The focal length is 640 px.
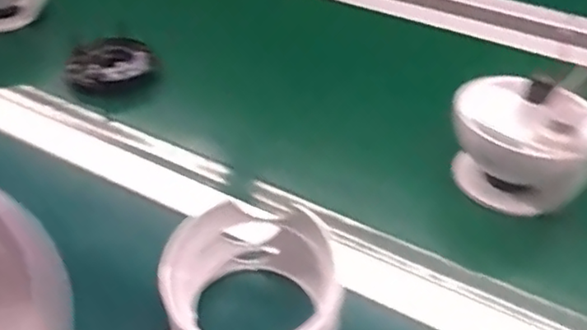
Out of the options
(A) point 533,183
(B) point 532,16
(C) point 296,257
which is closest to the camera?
(C) point 296,257

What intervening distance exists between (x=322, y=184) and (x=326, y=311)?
0.596 metres

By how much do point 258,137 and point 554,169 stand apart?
497 millimetres

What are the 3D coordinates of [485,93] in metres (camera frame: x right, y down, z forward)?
(0.166, -0.062, 0.577)

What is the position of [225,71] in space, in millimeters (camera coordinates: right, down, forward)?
(-102, -139, 950)

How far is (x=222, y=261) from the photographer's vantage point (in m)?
0.484

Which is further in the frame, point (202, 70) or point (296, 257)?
point (202, 70)

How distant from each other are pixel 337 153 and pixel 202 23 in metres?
0.282

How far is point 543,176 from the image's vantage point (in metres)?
0.548

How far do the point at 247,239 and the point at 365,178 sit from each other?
0.548 m

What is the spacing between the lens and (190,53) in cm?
93.2

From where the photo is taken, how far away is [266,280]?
1.652ft

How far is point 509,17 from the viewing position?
91.1cm

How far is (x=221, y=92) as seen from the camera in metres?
0.950

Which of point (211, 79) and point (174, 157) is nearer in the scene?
point (174, 157)

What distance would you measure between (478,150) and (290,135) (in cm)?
45.7

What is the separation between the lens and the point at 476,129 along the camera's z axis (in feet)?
1.773

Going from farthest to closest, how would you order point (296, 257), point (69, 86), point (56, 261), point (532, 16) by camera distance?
point (532, 16), point (69, 86), point (296, 257), point (56, 261)

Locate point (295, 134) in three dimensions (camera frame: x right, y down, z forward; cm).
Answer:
(0.3, -4.6, 97.9)

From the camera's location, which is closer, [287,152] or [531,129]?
[531,129]

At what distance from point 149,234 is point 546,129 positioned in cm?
34.4

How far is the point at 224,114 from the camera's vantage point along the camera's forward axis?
96.0cm

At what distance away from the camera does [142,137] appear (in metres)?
0.700
